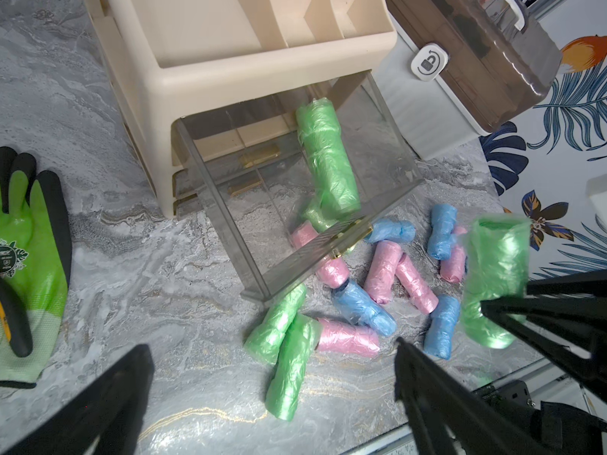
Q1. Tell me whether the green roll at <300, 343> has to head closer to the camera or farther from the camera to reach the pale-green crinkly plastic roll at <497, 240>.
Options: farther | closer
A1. closer

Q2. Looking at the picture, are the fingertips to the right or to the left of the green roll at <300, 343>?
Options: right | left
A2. left

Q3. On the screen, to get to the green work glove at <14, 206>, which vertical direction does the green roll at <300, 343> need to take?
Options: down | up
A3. up

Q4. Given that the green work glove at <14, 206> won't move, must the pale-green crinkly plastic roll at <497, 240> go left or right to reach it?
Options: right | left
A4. left

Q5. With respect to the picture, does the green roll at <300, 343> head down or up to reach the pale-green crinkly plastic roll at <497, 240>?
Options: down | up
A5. up

